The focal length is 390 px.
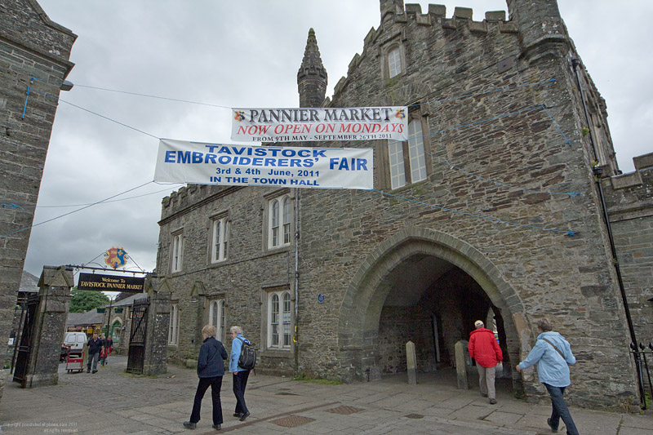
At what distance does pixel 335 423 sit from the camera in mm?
6480

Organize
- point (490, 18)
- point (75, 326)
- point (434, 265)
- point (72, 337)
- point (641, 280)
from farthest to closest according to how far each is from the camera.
point (75, 326) → point (72, 337) → point (434, 265) → point (490, 18) → point (641, 280)

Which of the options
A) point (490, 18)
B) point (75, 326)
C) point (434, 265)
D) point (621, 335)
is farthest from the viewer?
point (75, 326)

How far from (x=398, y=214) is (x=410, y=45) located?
5.08m

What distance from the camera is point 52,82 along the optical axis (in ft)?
24.9

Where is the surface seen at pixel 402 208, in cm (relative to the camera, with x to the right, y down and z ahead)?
(202, -24, 1045)

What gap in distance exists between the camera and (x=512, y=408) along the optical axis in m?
7.31

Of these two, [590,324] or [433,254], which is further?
[433,254]

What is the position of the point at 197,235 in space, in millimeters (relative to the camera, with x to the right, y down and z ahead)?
(-6169, 856, 18609)

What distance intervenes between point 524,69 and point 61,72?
32.4ft

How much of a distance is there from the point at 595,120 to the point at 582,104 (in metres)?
3.74

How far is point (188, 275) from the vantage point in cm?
1862

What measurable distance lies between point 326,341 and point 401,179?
5.21 metres

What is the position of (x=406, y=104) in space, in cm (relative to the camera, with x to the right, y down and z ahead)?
(227, -324, 1114)

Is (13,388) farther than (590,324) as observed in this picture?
Yes

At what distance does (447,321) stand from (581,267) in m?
7.13

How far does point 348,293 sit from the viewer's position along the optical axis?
11.1 m

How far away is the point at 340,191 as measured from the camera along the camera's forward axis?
40.2 feet

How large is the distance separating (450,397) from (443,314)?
224 inches

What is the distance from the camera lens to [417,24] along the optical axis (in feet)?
37.0

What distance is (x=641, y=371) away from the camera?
7.09 meters

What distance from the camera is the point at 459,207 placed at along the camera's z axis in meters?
9.32
